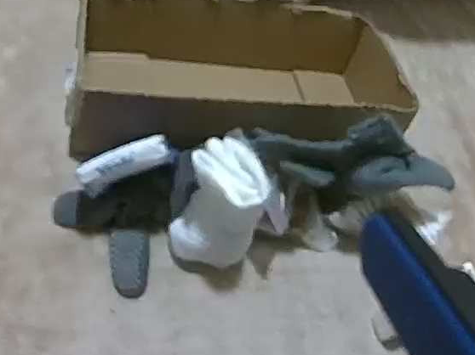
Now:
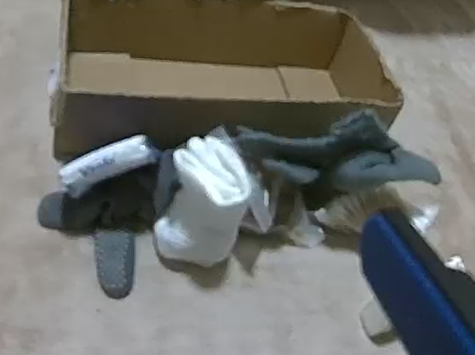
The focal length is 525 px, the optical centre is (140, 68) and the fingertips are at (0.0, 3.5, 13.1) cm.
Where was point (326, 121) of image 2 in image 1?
[343, 124]
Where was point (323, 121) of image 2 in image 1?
[340, 125]
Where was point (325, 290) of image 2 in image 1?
[337, 295]
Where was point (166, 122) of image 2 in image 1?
[184, 123]
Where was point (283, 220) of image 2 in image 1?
[297, 223]
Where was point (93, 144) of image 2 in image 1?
[110, 143]
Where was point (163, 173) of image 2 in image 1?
[180, 174]
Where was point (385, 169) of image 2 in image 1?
[400, 174]
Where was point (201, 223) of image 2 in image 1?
[218, 224]
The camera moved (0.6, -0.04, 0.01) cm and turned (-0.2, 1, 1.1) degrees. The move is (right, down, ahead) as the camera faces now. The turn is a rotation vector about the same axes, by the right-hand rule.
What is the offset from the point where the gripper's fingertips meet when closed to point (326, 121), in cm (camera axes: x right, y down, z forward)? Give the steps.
In image 1: (343, 124)
Lens distortion: too large to triangulate
Depth ≈ 36.0 cm
Right of the camera ≈ 13.4 cm
Down from the camera ≈ 3.8 cm
From the fingertips = (right, down, depth) − fingertips = (13.4, 3.8, 36.0) − (0.0, 3.5, 13.1) = (13.4, 0.3, 22.9) cm
Would closing now pinch that exact spot? no
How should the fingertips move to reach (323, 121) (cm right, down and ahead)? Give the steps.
In image 1: (340, 125)
Lens distortion: too large to triangulate
Depth ≈ 36.2 cm
Right of the camera ≈ 13.3 cm
Down from the camera ≈ 3.9 cm
From the fingertips = (right, down, depth) − fingertips = (13.3, 3.9, 36.2) − (0.0, 3.5, 13.1) = (13.3, 0.4, 23.1) cm
Would closing now pinch that exact spot? no
